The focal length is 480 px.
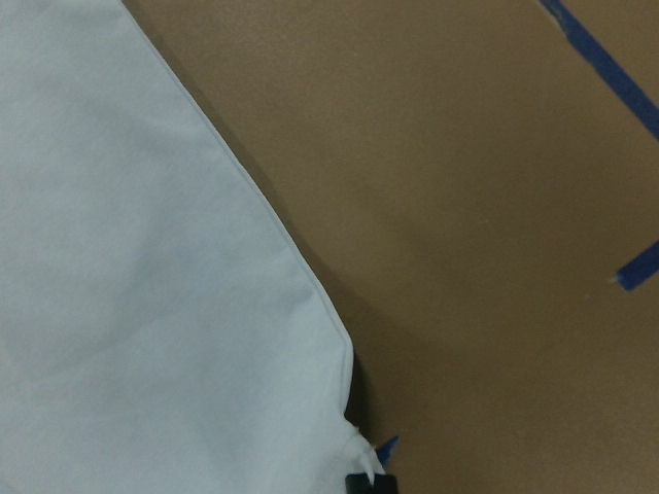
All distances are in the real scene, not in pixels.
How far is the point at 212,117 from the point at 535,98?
157mm

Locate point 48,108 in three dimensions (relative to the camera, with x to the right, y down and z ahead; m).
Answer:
(-0.147, -0.071, 0.247)

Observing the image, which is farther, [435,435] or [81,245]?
[81,245]

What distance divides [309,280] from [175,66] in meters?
0.131

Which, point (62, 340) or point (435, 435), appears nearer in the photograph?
point (435, 435)

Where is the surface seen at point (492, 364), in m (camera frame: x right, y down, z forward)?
(0.072, 0.053, 0.211)

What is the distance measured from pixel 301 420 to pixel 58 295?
0.441ft

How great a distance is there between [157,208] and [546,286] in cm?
18.7

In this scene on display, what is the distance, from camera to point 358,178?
22.9 centimetres

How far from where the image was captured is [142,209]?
9.27 inches

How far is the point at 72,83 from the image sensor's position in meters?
0.248

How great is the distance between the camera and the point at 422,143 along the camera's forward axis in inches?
8.97

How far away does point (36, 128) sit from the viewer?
0.247 meters

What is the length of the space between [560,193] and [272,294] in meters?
0.141

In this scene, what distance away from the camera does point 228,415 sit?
0.716 feet

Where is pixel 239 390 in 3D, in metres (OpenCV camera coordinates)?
(-0.042, 0.067, 0.219)

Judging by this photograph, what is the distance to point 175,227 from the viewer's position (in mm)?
233

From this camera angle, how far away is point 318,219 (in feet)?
0.747

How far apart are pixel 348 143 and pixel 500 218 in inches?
3.15

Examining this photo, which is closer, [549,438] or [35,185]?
[549,438]

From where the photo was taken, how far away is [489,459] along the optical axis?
0.677 feet
